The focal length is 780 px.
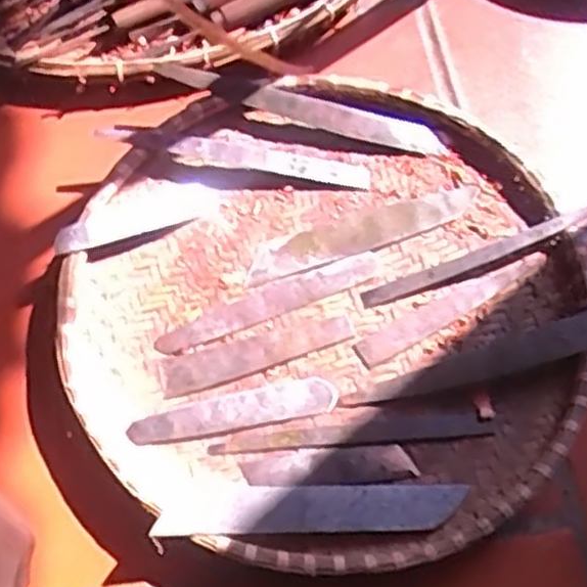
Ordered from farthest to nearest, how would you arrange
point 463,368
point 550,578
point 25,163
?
point 25,163, point 463,368, point 550,578

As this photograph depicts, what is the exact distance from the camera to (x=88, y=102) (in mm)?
570

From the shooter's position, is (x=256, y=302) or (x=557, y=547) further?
(x=256, y=302)

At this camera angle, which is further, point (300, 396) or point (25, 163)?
point (25, 163)

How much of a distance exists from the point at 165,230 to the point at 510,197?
24.1cm

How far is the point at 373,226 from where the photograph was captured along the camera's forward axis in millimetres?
537

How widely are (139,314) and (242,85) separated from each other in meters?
0.18

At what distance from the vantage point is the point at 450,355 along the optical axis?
1.670 ft

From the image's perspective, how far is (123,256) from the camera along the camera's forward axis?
0.53 meters

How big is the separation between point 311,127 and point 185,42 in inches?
4.58

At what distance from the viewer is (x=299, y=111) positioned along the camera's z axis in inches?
21.89

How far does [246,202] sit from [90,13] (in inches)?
7.55

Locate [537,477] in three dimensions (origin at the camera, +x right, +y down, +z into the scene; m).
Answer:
(0.143, 0.108, 0.459)

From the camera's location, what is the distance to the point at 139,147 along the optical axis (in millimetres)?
531

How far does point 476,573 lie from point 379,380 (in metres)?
0.13

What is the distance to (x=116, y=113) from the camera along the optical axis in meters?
0.57

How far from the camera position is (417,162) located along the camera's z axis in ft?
1.81

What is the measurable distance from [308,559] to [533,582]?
0.14 m

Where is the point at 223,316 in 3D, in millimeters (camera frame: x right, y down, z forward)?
(-47, 15, 515)

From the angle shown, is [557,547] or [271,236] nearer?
[557,547]

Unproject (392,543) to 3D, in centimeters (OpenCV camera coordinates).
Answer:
(5.7, 14.3, 44.8)

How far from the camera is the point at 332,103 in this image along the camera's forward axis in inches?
21.52

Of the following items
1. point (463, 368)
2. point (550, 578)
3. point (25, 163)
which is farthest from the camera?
point (25, 163)
